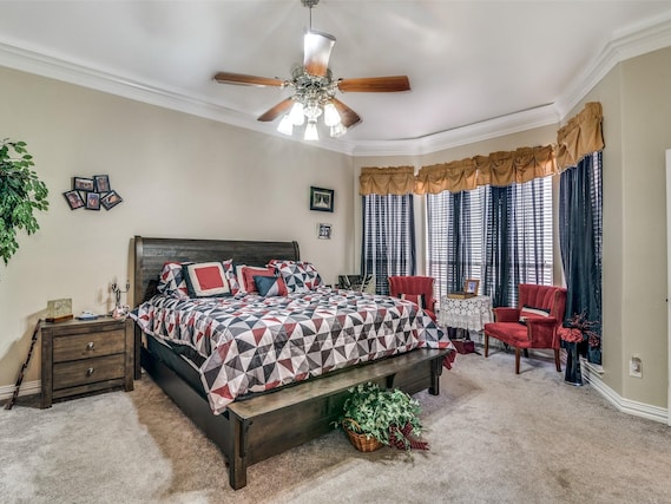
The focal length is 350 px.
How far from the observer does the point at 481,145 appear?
16.0 feet

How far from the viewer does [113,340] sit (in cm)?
295

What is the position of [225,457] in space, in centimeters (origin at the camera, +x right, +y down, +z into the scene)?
(-67, 125, 209)

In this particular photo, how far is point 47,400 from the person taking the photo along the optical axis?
2650 millimetres

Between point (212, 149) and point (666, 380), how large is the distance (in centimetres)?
469

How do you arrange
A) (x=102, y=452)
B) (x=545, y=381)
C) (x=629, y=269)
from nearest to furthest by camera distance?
(x=102, y=452) → (x=629, y=269) → (x=545, y=381)

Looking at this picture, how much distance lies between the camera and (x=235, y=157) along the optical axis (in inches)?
167

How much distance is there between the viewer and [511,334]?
3805mm

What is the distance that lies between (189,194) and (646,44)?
14.2ft

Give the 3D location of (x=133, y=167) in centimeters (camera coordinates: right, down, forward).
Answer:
(-208, -88, 350)

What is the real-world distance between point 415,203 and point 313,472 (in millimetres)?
4246

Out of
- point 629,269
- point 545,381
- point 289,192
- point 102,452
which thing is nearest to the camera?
point 102,452

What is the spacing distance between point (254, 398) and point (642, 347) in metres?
3.01

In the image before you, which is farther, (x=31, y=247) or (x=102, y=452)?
(x=31, y=247)

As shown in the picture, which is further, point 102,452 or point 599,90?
point 599,90

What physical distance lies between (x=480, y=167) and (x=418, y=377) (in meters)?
3.09

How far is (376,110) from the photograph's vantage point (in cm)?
429

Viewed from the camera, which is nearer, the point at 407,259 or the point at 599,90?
the point at 599,90

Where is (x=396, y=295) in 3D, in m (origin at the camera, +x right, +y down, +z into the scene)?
(0.86, 0.62, 5.02)

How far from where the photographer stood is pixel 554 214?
14.1 feet

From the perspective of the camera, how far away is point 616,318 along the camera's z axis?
120 inches

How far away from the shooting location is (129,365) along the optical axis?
9.91 feet

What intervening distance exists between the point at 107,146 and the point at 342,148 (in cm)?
316
